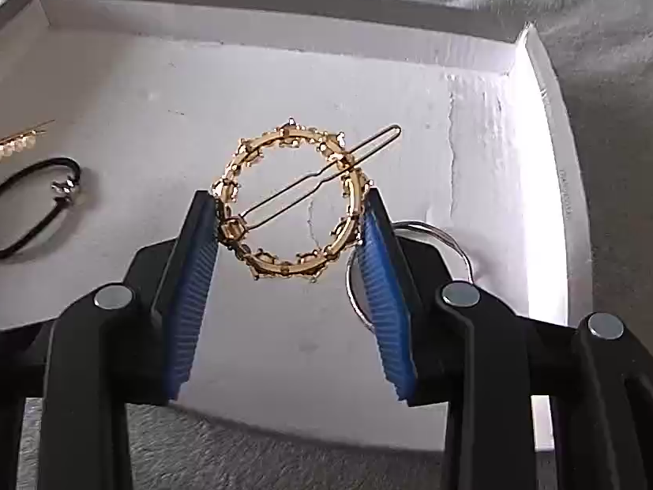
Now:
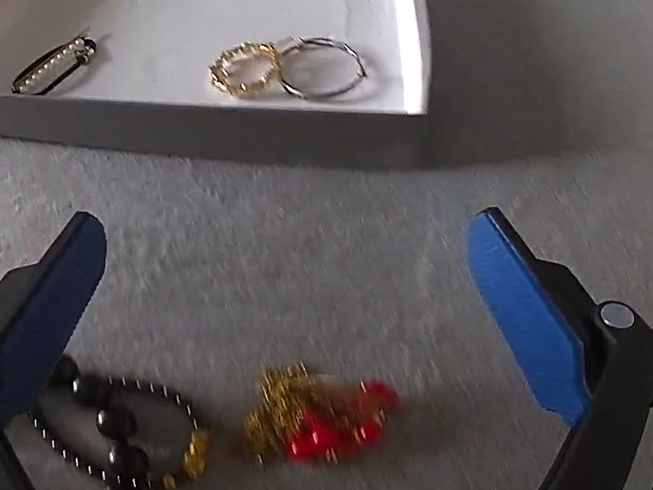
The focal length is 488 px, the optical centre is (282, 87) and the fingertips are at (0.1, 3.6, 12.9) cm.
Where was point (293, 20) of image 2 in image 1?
[372, 164]
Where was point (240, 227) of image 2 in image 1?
out of view
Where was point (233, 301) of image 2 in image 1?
out of view
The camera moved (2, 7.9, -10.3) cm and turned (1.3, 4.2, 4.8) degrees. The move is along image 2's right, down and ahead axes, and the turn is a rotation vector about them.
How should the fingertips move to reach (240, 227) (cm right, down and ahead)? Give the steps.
In image 1: out of view, so can't triangulate
Depth ≈ 19.9 cm
Right of the camera ≈ -1.8 cm
Down from the camera ≈ 5.9 cm
From the fingertips = (right, down, depth) − fingertips = (-1.8, 5.9, 19.9) − (0.1, 3.6, 12.9) = (-1.9, 2.3, 7.0) cm
Is that point where the fingertips would close? no
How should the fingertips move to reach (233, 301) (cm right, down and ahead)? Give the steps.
In image 1: out of view, so can't triangulate
Depth ≈ 17.5 cm
Right of the camera ≈ -1.9 cm
Down from the camera ≈ 8.3 cm
From the fingertips = (right, down, depth) − fingertips = (-1.9, 8.3, 17.5) − (0.1, 3.6, 12.9) = (-2.0, 4.7, 4.6) cm
Is that point where the fingertips would close? no
